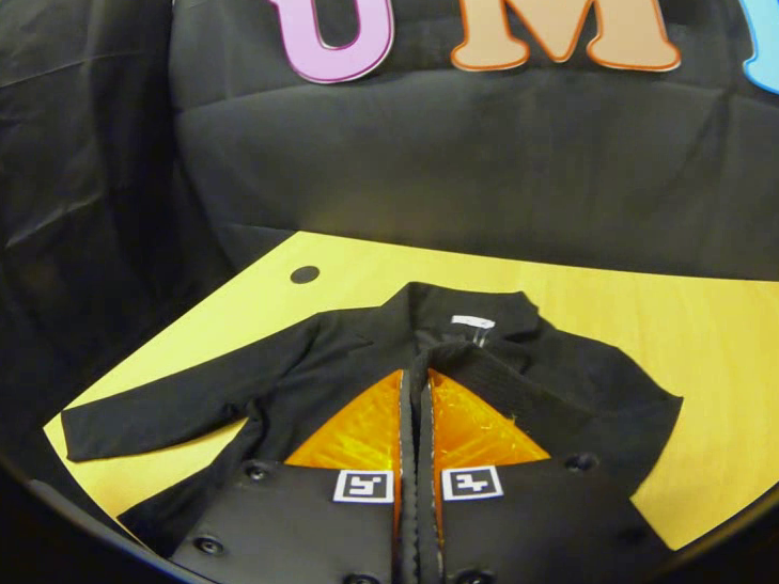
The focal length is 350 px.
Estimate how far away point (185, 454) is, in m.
0.25
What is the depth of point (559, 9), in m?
0.34
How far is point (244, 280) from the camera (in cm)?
59.3
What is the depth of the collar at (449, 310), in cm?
44.4
